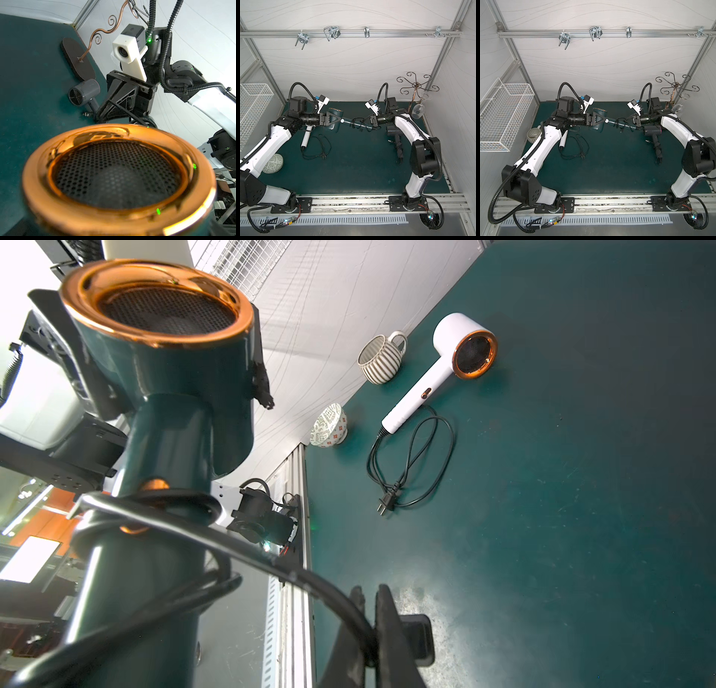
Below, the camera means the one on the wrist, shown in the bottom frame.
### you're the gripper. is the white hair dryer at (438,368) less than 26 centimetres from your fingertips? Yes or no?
No

